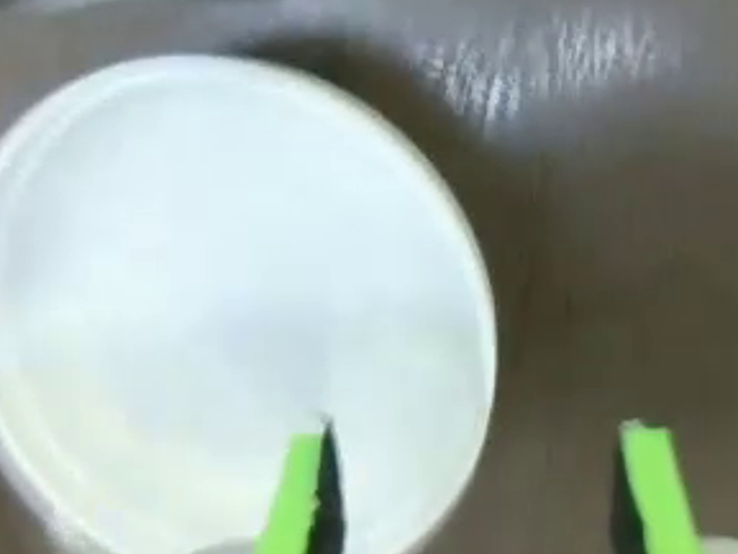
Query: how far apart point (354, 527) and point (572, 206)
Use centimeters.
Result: My estimate is 8.8 centimetres.
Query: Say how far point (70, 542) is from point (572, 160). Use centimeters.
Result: Best guess: 19.0 centimetres.
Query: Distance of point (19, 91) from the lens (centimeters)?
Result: 22.9 centimetres from the camera.
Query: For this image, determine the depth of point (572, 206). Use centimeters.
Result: Maybe 21.2 centimetres.
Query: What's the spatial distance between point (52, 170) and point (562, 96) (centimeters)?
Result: approx 11.3 centimetres
